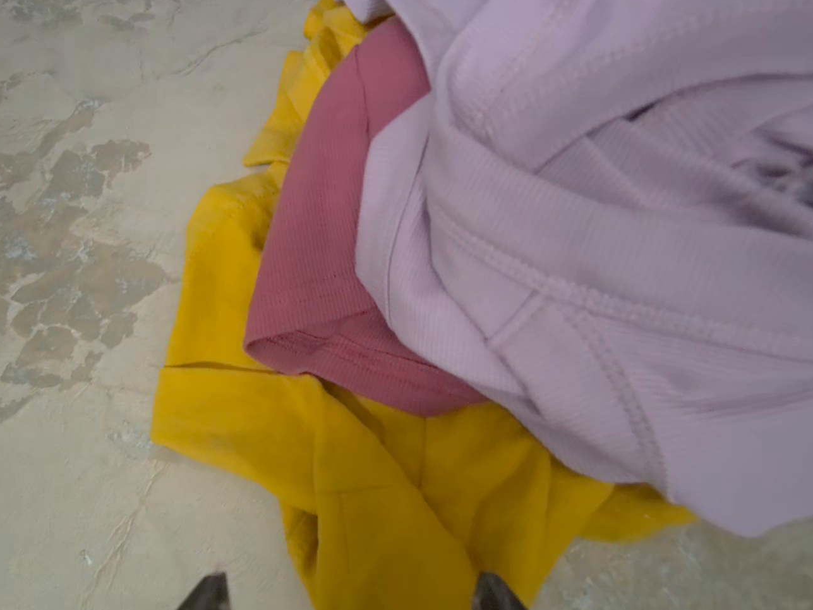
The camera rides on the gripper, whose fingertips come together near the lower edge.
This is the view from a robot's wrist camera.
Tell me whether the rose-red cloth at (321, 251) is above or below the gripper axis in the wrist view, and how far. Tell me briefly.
Approximately 4.9 cm up.
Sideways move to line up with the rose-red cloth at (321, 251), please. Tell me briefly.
0.9 cm to the left or so.
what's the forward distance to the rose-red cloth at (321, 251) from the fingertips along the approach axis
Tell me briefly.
About 10.4 cm along the axis.
